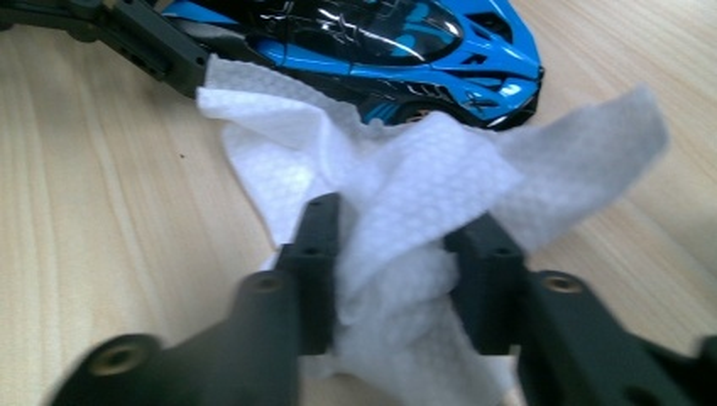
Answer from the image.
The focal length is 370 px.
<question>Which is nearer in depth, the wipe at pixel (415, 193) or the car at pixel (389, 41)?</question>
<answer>the wipe</answer>
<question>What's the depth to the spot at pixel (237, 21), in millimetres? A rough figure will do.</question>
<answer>130 mm</answer>
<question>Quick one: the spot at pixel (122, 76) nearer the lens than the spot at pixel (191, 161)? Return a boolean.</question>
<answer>false</answer>
